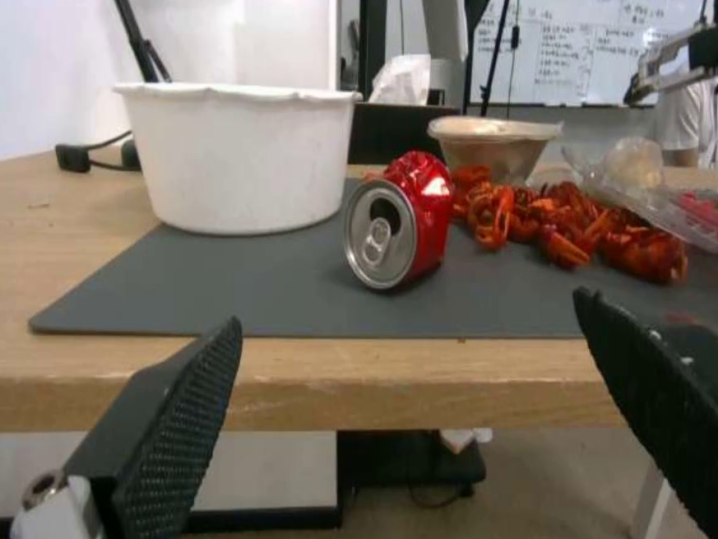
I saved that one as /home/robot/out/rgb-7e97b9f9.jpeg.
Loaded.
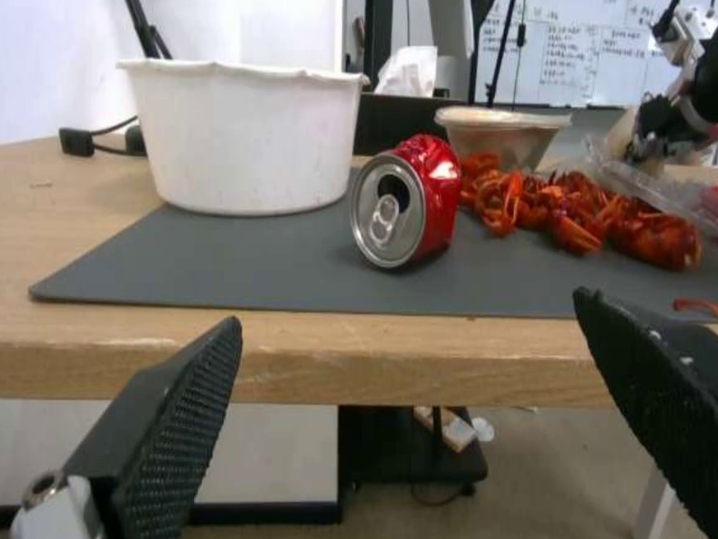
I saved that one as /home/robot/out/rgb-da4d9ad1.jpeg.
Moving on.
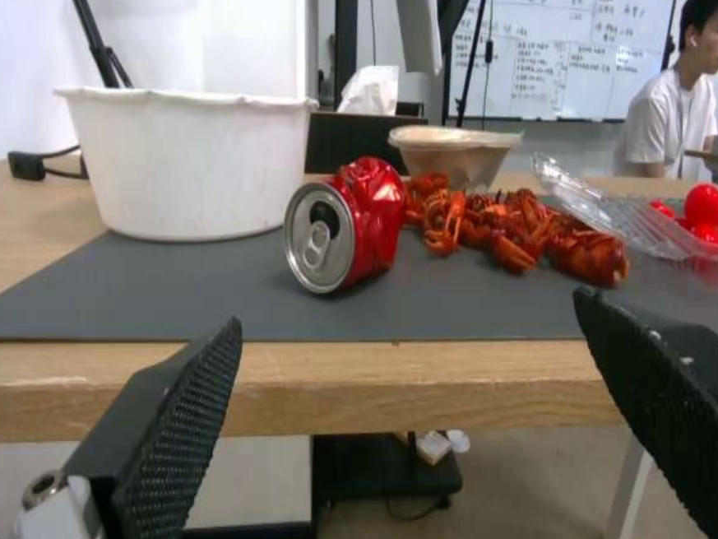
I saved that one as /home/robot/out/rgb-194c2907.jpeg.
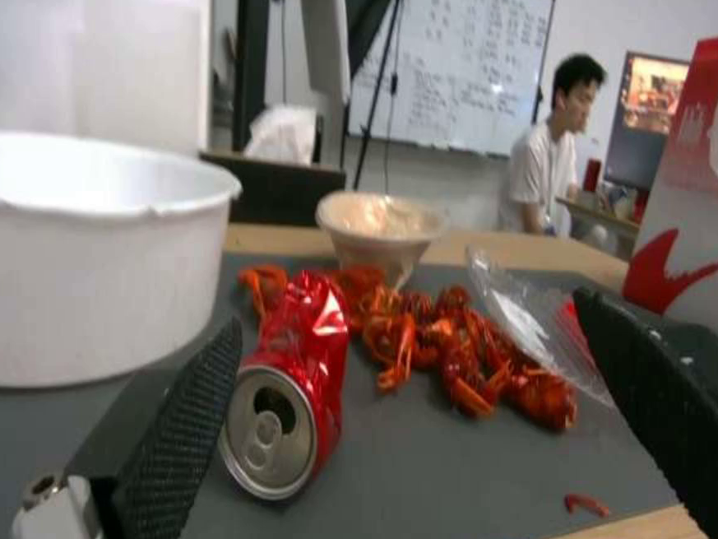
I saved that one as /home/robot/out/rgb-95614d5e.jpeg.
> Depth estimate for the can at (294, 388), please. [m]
0.189
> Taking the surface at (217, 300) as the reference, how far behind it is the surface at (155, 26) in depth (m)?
0.203
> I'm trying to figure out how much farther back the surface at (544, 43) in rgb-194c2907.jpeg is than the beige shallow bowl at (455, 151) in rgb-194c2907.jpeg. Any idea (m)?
2.004
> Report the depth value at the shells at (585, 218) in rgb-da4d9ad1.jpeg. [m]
0.304
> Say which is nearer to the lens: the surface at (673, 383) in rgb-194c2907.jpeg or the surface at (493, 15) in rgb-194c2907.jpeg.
surface at (673, 383) in rgb-194c2907.jpeg
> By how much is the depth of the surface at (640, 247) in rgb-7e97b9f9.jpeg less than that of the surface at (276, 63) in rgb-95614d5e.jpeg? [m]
2.227
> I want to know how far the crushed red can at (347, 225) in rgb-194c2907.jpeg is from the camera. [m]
0.246
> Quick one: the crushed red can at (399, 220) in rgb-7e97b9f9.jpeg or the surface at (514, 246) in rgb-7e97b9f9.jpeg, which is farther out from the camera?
surface at (514, 246) in rgb-7e97b9f9.jpeg
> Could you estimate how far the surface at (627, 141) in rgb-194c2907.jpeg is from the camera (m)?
1.754
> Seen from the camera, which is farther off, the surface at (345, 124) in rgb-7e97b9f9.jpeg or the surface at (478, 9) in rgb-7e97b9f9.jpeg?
surface at (478, 9) in rgb-7e97b9f9.jpeg
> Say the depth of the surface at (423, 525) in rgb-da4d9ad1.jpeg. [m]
1.069
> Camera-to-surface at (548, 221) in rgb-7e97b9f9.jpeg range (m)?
0.325
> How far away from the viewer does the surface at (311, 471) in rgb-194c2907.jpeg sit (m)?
1.020
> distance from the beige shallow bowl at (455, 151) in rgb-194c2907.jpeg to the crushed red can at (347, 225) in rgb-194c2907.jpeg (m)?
0.228
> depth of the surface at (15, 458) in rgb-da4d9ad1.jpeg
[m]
1.007
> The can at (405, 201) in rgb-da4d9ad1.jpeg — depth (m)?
0.247
